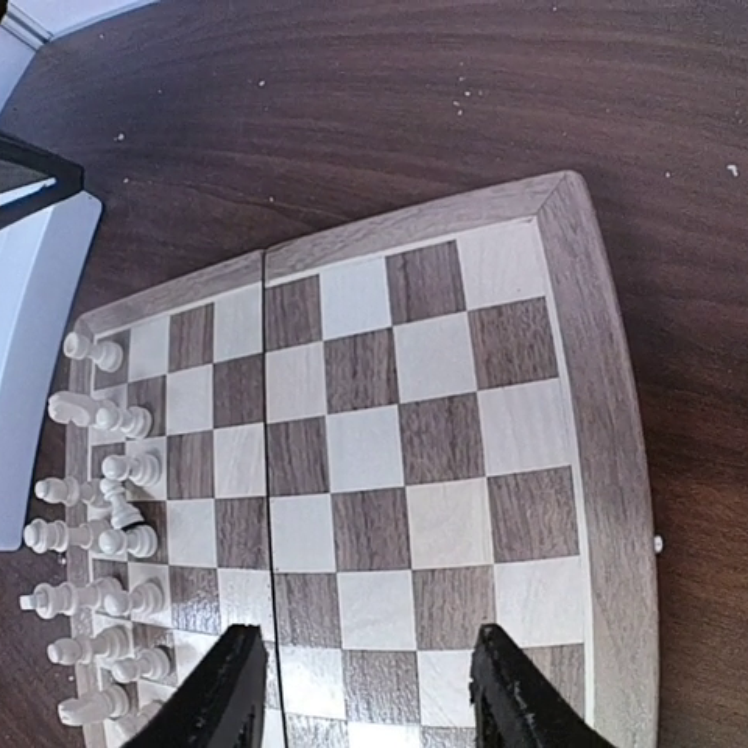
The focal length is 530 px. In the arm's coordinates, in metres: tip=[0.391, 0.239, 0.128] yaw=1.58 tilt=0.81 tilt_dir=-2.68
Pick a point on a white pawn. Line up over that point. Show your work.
White pawn: pixel (106, 354)
Going straight down, the gripper lands at: (469, 594)
Offset right in the image ≈ -0.179 m
Offset up in the image ≈ 0.110 m
Image right, in the arm's axes = (cos(yaw), sin(yaw)) = (cos(1.58), sin(1.58)) = (-0.009, 1.000)
Image up, in the arm's axes = (-sin(yaw), cos(yaw)) = (-1.000, -0.009)
Move = offset right × image right + offset up × image up = -0.179 × (-0.009, 1.000) + 0.110 × (-1.000, -0.009) = (-0.108, -0.180) m
Goal = tip + move = (0.391, 0.239) + (-0.108, -0.180) = (0.283, 0.059) m
Length of the move = √((-0.108)² + (-0.180)²) = 0.210 m
Already lined up (within 0.02 m)? 0.210 ≥ 0.02, so no
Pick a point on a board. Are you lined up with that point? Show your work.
Board: pixel (390, 398)
Going straight down, the gripper lands at: (469, 594)
Offset right in the image ≈ -0.026 m
Offset up in the image ≈ 0.072 m
Image right, in the arm's axes = (cos(yaw), sin(yaw)) = (cos(1.58), sin(1.58)) = (-0.009, 1.000)
Image up, in the arm's axes = (-sin(yaw), cos(yaw)) = (-1.000, -0.009)
Move = offset right × image right + offset up × image up = -0.026 × (-0.009, 1.000) + 0.072 × (-1.000, -0.009) = (-0.072, -0.027) m
Goal = tip + move = (0.391, 0.239) + (-0.072, -0.027) = (0.319, 0.212) m
Length of the move = √((-0.072)² + (-0.027)²) = 0.077 m
Lined up (within 0.02 m)? 0.077 ≥ 0.02, so no
